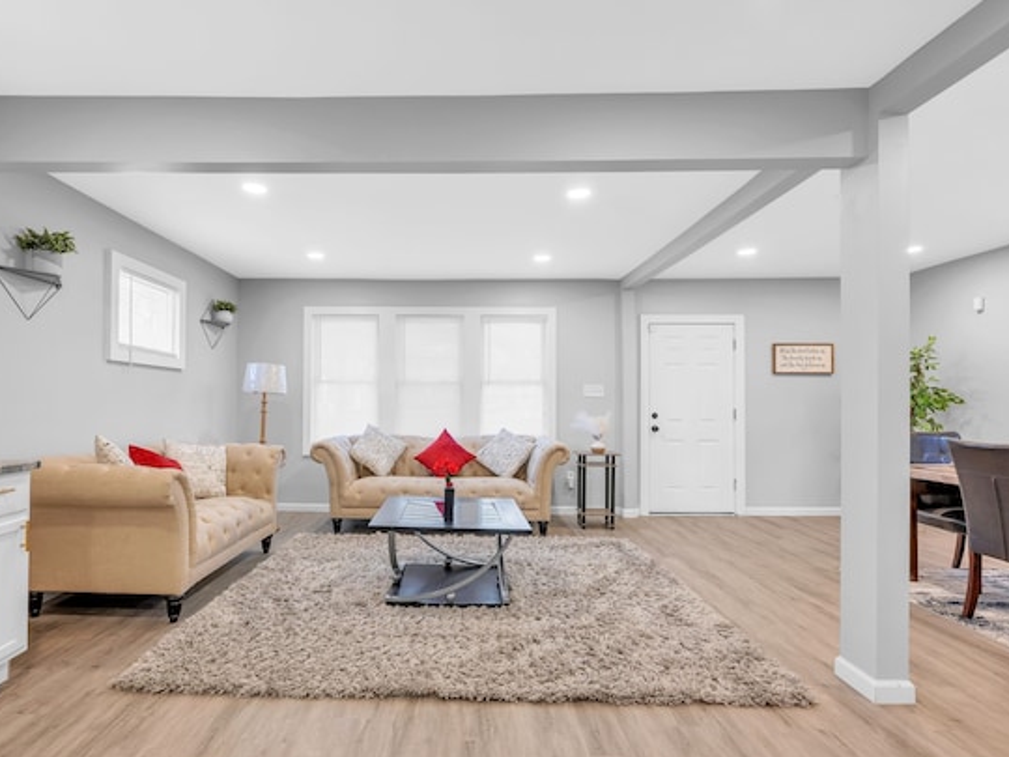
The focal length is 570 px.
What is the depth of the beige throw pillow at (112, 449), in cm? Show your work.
Edge pixels: (94, 454), (130, 458)
Physical size ≈ 21.7 cm
Size in the image = √((130 - 94)² + (458 - 454)²) = 36 px
Distance from the camera = focal length × physical size / size in the image = 570 × 21.7 / 36 = 343.6 cm
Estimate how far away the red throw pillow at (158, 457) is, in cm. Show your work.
Edge pixels: (127, 453), (181, 466)
Physical size ≈ 34.8 cm
Size in the image = √((181 - 127)² + (466 - 453)²) = 56 px
Distance from the camera = focal length × physical size / size in the image = 570 × 34.8 / 56 = 354.2 cm
